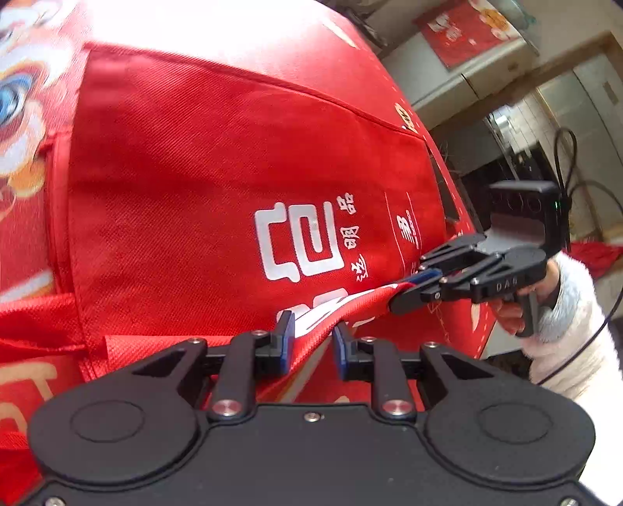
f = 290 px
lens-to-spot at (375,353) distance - 0.093 meters.
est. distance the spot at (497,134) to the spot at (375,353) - 3.406 meters.
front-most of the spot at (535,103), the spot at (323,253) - The spot at (323,253).
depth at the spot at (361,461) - 0.043 meters.
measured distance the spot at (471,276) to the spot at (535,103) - 3.911 meters.
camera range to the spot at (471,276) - 0.217 meters.
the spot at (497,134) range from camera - 2.498 meters.
